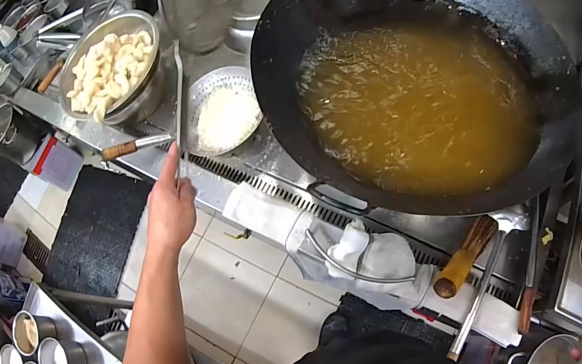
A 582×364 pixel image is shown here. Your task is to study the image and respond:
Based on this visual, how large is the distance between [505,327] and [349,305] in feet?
2.876

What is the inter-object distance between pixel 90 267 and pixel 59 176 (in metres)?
0.659

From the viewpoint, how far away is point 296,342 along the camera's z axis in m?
1.387

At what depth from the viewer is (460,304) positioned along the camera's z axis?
648mm

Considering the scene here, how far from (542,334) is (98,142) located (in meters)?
1.446

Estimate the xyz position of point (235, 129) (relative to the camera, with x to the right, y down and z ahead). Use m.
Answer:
(-0.143, -0.135, 0.889)

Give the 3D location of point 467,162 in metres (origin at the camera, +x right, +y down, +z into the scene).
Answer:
(0.330, -0.044, 0.608)

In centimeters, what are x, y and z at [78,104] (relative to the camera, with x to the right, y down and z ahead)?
(-61.1, -23.6, 86.6)

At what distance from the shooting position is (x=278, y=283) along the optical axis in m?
1.513

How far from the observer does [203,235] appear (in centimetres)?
165.5

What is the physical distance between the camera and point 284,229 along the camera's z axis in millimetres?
774

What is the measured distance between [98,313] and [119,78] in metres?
1.357

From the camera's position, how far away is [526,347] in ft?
2.444

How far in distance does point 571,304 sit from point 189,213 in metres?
0.788

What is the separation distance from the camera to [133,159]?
3.017ft

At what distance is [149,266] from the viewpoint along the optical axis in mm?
402

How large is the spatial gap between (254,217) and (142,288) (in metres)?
0.415

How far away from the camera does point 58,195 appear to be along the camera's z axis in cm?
197.1
